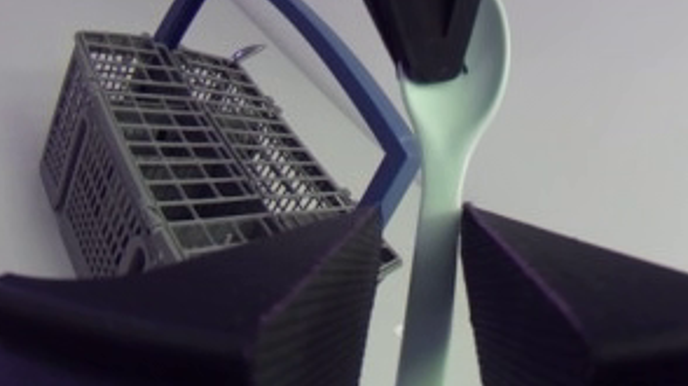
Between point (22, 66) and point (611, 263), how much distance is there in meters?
0.51

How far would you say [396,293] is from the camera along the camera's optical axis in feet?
1.69

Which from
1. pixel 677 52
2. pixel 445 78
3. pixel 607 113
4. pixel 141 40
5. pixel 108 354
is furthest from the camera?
pixel 607 113

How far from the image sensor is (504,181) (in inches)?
26.73

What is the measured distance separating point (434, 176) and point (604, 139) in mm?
571

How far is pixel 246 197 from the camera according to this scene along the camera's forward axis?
11.53 inches

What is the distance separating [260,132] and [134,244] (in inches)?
5.08

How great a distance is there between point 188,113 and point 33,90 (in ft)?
0.71

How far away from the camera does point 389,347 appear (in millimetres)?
447

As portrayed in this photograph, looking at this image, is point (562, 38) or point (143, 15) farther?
point (143, 15)

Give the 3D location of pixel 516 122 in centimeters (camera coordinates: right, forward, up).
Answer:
(22.1, 65.6, 8.7)

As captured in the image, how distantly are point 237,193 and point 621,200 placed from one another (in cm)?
49.9

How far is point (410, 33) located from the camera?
0.10 m

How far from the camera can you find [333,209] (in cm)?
33.5

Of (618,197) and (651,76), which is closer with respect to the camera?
(651,76)

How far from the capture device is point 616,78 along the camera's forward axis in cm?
57.4

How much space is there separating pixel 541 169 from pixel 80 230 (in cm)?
53.9

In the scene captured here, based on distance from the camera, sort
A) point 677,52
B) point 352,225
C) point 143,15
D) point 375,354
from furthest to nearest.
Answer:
point 143,15 → point 677,52 → point 375,354 → point 352,225

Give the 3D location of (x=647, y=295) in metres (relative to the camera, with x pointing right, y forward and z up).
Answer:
(0.033, 0.052, -0.013)

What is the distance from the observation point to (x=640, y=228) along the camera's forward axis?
589 millimetres

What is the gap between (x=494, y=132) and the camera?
2.214 ft

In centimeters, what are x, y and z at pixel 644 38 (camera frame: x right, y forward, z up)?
(35.8, 54.4, 17.4)

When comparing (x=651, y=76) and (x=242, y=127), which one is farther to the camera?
(x=651, y=76)
